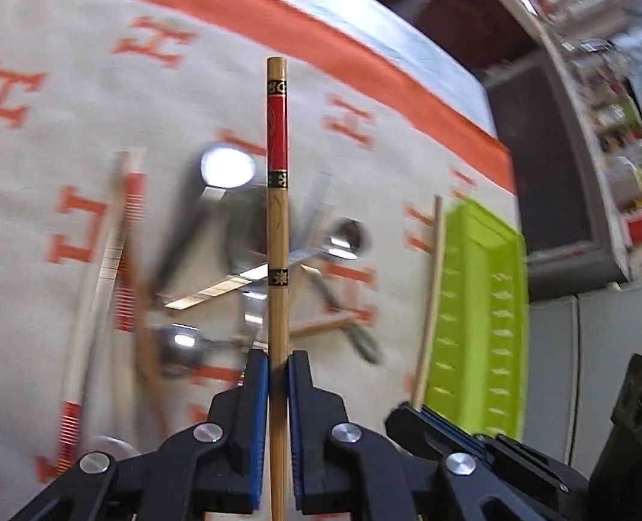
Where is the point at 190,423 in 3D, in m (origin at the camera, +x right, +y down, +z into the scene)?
(-0.070, 0.091, 0.181)

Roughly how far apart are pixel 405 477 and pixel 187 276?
16.8 cm

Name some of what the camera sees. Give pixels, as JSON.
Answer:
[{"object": "bamboo chopstick", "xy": [275, 218]}]

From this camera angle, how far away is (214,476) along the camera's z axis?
65 mm

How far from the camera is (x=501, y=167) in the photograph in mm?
475

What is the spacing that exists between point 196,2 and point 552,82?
35.23 inches

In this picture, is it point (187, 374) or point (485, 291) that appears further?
point (485, 291)

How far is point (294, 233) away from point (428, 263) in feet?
0.464

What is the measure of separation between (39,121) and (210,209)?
12.0 centimetres

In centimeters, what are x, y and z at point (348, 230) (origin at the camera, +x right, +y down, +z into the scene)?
(1.9, -2.0, 25.2)

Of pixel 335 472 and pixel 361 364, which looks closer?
pixel 335 472

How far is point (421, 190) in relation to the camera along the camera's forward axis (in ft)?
1.130

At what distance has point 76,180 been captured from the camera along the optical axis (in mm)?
170

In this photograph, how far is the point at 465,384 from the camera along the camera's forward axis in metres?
0.261

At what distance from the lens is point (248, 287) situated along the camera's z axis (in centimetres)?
21.9

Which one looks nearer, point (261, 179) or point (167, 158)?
point (167, 158)

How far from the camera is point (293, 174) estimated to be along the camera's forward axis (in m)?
0.258

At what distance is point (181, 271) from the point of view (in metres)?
0.197
